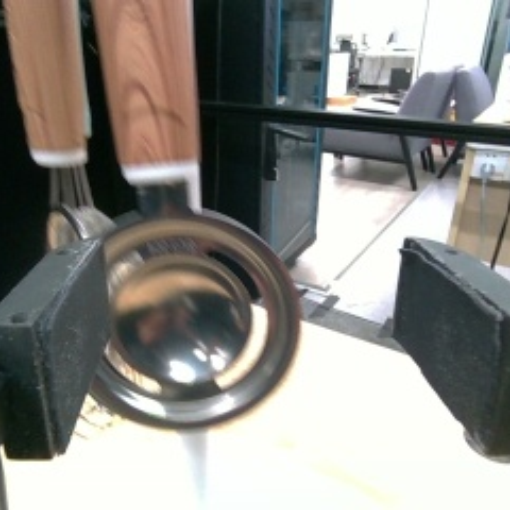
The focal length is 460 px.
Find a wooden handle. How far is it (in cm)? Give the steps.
Position in the image: (56, 115)
Edge pixels: (18, 85), (84, 78)
Span in pixels = sqrt((84 - 18)^2 + (85 - 78)^2) = 66 px
True span: about 1.9 cm
Depth = focal length * true span / span in pixels = 460 * 1.9 / 66 = 13.2 cm
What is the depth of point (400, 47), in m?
4.113
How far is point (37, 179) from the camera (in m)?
1.261
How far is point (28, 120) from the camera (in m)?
0.140
